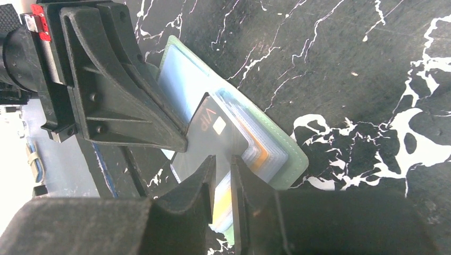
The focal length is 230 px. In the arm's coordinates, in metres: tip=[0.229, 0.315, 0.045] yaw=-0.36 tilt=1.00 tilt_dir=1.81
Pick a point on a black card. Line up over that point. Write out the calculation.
Black card: pixel (215, 137)
Spot straight below the gripper: (250, 151)
Error right in the image ≈ -0.016 m
Error up in the image ≈ 0.011 m
Image right, in the arm's axes = (cos(yaw), sin(yaw)) = (cos(-0.36), sin(-0.36)) = (0.936, -0.352)
Image up, in the arm's axes = (-sin(yaw), cos(yaw)) = (0.352, 0.936)
Move = error right · image right + error up · image up = -0.016 · (0.936, -0.352) + 0.011 · (0.352, 0.936) = (-0.011, 0.016) m
New position = tip + move = (0.229, 0.315) + (-0.011, 0.016) = (0.218, 0.331) m
Length of the move = √((-0.011)² + 0.016²) = 0.019 m
Lined up before the move (within 0.02 m)? 0.019 < 0.02, so yes
